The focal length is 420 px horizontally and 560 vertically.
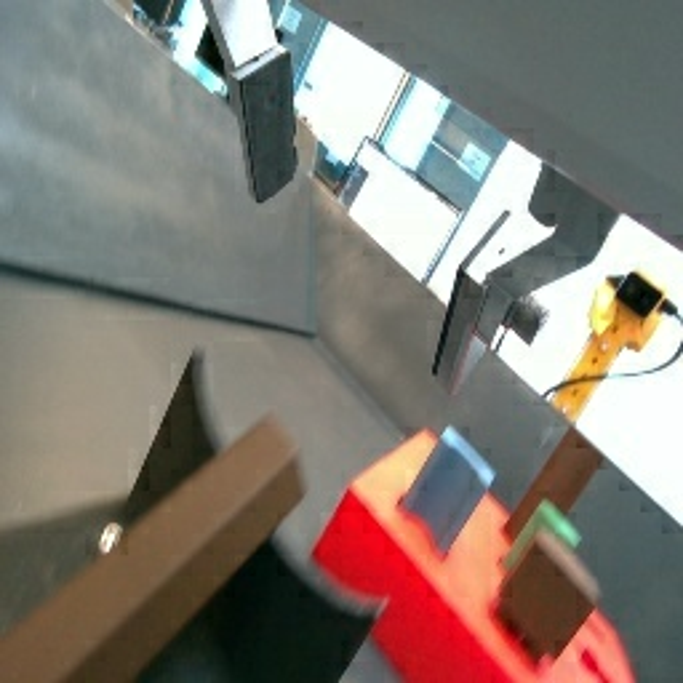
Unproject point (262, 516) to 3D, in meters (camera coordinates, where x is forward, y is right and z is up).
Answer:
(0.154, -0.026, -0.049)

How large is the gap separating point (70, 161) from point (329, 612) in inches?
12.66

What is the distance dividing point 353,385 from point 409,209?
209.0cm

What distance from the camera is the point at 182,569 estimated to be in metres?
0.132

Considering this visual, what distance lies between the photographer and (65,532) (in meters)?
0.175

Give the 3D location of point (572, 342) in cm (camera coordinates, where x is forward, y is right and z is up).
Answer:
(188.4, 108.6, -0.6)

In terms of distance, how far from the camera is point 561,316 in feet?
6.232

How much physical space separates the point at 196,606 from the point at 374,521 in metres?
0.143

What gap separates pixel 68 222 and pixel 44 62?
94 mm

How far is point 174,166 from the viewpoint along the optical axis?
0.421 meters

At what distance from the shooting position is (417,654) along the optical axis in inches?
9.73

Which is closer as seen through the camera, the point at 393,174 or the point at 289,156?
the point at 289,156

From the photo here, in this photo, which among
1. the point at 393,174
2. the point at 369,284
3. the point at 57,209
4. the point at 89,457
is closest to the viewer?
the point at 89,457

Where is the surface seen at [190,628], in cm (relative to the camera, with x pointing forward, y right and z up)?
(18.0, -6.2, -9.4)

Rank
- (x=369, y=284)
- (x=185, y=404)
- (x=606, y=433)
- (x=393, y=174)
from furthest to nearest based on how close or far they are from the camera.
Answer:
1. (x=393, y=174)
2. (x=606, y=433)
3. (x=369, y=284)
4. (x=185, y=404)

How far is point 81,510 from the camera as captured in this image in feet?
0.611

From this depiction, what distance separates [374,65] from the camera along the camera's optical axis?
4.601m

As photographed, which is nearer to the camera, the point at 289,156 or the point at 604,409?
the point at 289,156

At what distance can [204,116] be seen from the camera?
1.544ft

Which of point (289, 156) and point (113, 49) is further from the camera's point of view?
point (113, 49)

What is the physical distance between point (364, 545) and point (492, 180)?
9.736ft

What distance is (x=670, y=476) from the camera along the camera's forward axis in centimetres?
192.8

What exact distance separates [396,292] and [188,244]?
1.018 feet
